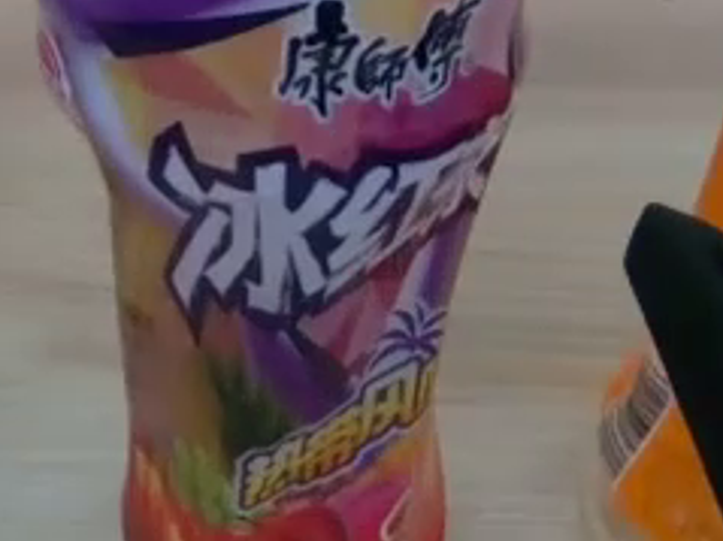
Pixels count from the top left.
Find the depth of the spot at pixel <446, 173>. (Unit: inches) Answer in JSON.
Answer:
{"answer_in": 4.6}
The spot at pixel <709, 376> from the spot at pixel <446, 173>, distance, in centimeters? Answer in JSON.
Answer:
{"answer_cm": 3.5}
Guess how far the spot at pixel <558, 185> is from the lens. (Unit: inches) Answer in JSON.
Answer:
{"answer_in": 13.1}
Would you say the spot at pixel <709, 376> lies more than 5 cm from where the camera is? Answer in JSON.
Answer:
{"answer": true}
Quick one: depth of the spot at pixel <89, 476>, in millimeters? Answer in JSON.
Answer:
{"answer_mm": 236}
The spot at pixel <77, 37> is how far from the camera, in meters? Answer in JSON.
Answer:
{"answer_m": 0.103}
